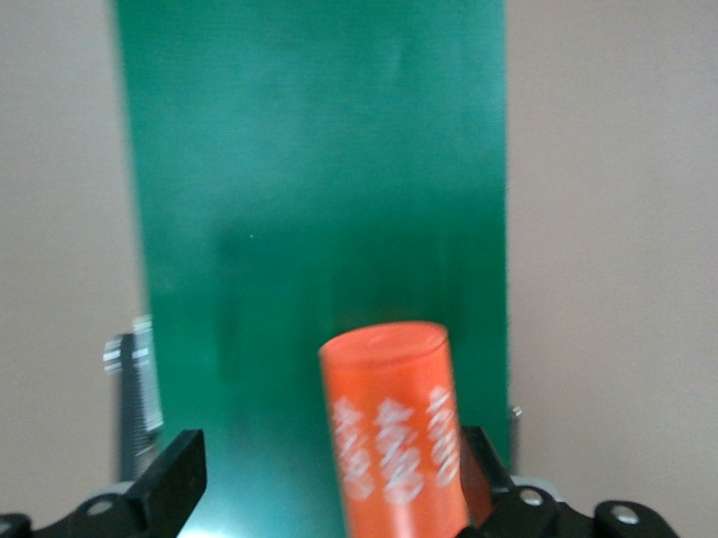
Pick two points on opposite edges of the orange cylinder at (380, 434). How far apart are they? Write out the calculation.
Real size ~ 4.7 cm
Edge pixels: (334, 441), (458, 425)
Size in the image = sqrt((458 - 334)**2 + (441 - 425)**2) = 125 px
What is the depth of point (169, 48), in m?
0.159
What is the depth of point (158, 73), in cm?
16.0
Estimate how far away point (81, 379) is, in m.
0.234
